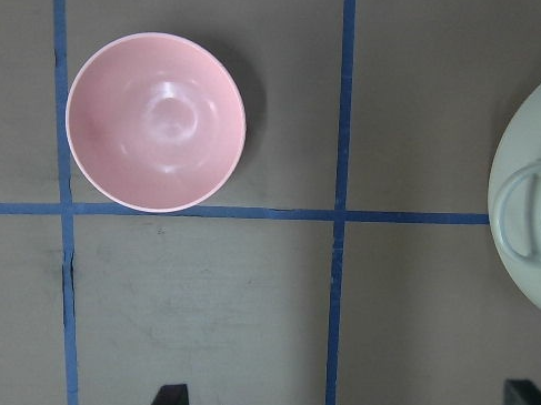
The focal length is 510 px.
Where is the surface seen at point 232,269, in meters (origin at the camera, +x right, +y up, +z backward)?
(-0.034, -0.060, -0.467)

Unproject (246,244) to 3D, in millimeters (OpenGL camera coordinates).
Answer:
(-22, -38, -463)

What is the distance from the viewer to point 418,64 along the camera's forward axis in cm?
43.6

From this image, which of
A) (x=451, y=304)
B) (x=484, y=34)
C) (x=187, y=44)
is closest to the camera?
(x=187, y=44)

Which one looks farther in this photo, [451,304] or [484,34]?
[451,304]

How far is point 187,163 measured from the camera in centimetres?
44.4

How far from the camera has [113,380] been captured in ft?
1.592

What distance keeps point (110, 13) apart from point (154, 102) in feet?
0.270

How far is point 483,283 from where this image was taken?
461mm

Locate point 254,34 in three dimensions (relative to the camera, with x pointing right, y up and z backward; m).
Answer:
(-0.013, 0.142, -0.437)

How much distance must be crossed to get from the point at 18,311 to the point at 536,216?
440 millimetres

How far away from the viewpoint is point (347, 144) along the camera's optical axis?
1.468ft

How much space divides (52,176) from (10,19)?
0.441 ft

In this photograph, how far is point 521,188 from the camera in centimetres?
34.7

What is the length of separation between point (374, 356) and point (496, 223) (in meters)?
0.201

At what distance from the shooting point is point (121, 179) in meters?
0.425

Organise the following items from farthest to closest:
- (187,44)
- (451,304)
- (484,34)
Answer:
1. (451,304)
2. (484,34)
3. (187,44)

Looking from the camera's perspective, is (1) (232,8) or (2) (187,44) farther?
(1) (232,8)

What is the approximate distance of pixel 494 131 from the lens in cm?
44.1

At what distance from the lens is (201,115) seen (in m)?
0.439

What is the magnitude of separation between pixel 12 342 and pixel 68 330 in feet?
0.172

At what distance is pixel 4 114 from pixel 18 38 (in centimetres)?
6.5

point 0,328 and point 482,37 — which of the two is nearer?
point 482,37
